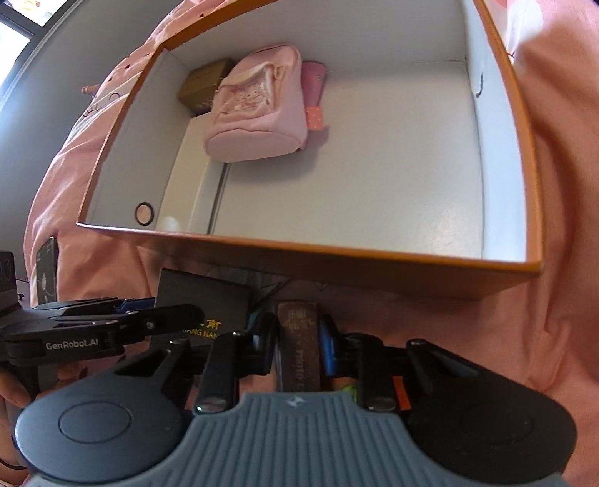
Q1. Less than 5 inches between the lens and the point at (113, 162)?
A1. no

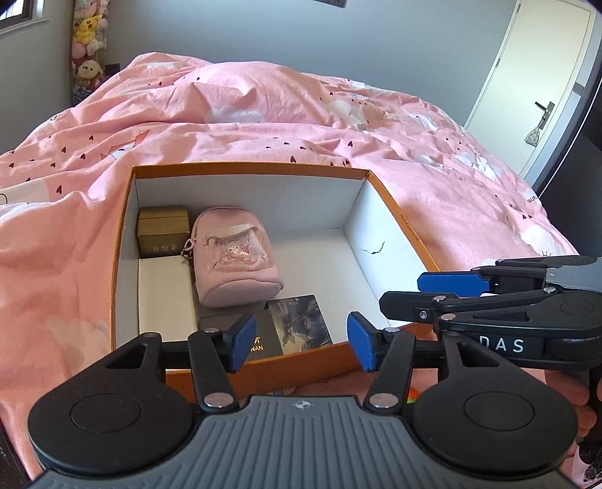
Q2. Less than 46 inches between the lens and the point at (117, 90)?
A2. yes

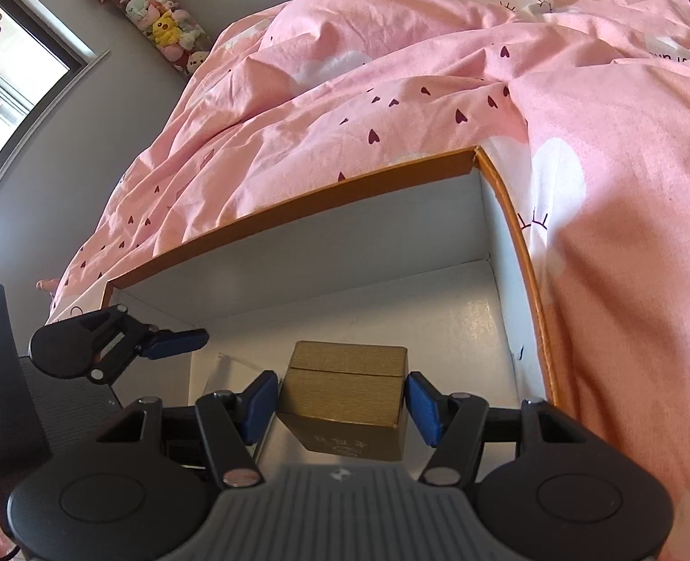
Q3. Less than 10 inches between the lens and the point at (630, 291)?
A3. yes

